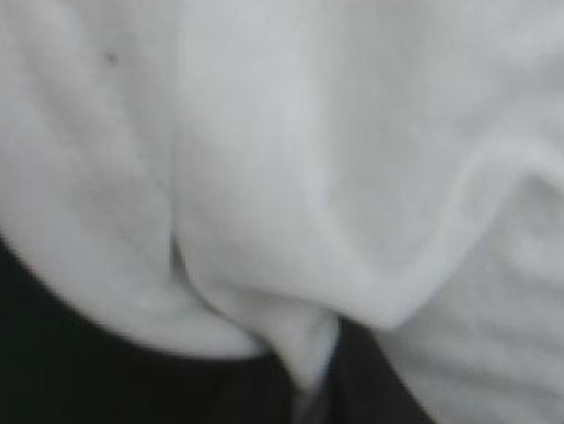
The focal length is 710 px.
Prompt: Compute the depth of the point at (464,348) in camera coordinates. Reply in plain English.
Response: I'd estimate 4.8 inches.

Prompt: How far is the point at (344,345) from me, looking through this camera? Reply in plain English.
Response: About 4.1 inches from the camera.

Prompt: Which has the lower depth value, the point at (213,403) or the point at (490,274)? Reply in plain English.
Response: The nearer one is the point at (213,403).

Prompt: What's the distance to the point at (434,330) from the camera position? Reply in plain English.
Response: That's 4.8 inches.

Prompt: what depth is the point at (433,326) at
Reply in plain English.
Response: 4.8 inches, roughly.

